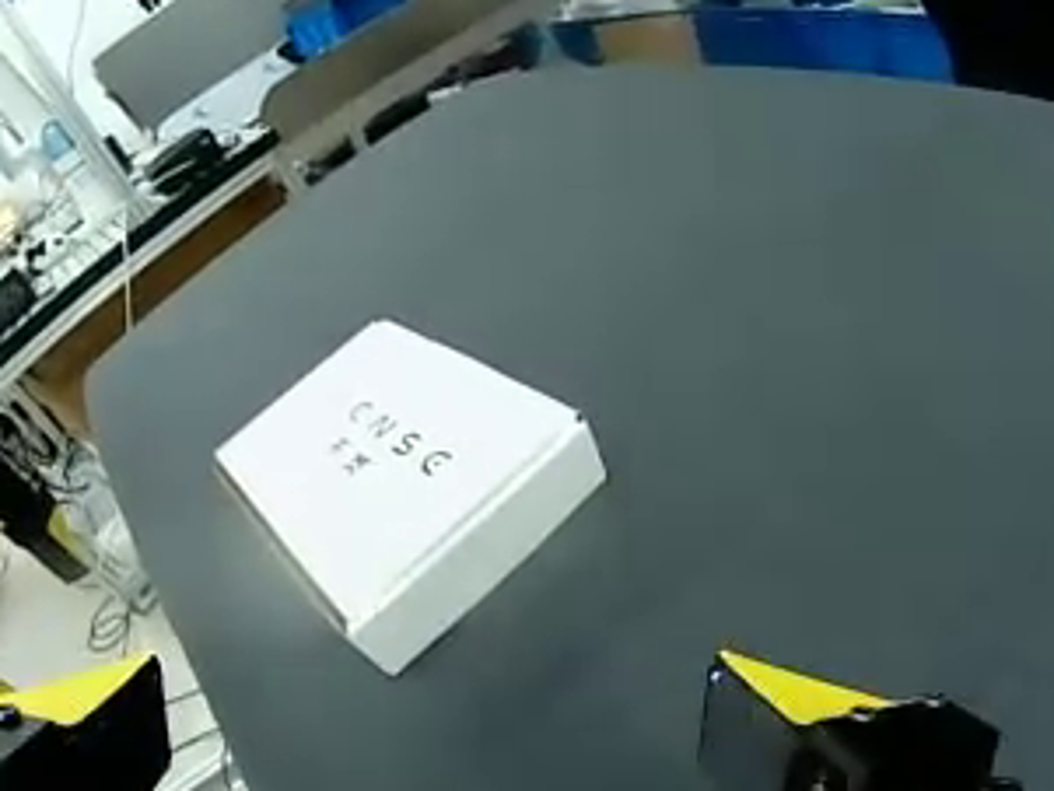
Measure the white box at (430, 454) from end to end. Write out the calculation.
Physical size ≈ 13.6 cm
Opposite edges: (297, 570), (514, 382)
Size in pixels = sqrt((514 - 297)^2 + (570 - 382)^2) = 287 px
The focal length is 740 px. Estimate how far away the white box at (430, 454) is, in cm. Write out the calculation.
Distance from the camera = focal length * physical size / size in pixels = 740 * 13.6 / 287 = 35.1 cm
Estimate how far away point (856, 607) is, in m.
0.237
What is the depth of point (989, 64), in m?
0.749
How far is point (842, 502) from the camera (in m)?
0.272
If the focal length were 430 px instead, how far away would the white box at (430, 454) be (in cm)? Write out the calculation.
Distance from the camera = focal length * physical size / size in pixels = 430 * 13.6 / 287 = 20.4 cm
